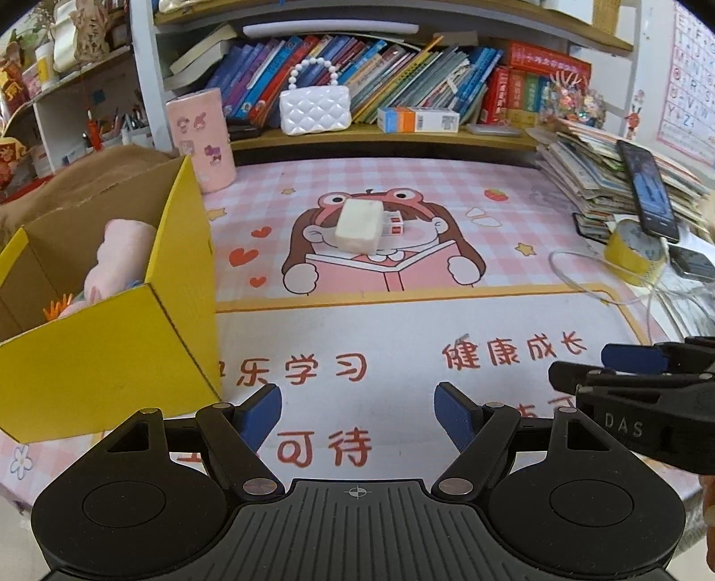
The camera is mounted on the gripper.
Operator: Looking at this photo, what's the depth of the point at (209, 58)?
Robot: Maybe 43.0cm.
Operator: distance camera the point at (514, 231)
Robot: Approximately 38.0cm.
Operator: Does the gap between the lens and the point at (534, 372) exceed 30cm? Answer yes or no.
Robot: no
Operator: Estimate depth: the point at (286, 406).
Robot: Approximately 22.4cm.
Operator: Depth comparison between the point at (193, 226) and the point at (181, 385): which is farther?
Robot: The farther one is the point at (193, 226).
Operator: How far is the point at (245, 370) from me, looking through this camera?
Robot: The camera is 24.4cm from the point at (245, 370).
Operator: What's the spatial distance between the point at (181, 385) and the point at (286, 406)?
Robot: Estimated: 7.5cm.
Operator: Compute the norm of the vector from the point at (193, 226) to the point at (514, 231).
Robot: About 36.1cm, straight-line.
